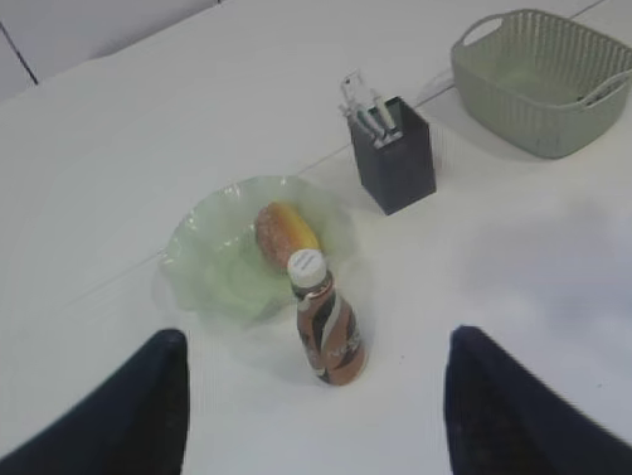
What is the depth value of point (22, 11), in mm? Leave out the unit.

1088

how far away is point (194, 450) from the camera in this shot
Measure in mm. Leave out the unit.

619

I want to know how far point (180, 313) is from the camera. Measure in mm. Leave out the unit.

735

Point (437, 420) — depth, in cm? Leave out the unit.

58.9

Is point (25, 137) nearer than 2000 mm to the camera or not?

yes

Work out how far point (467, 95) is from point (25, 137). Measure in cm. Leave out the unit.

74.6

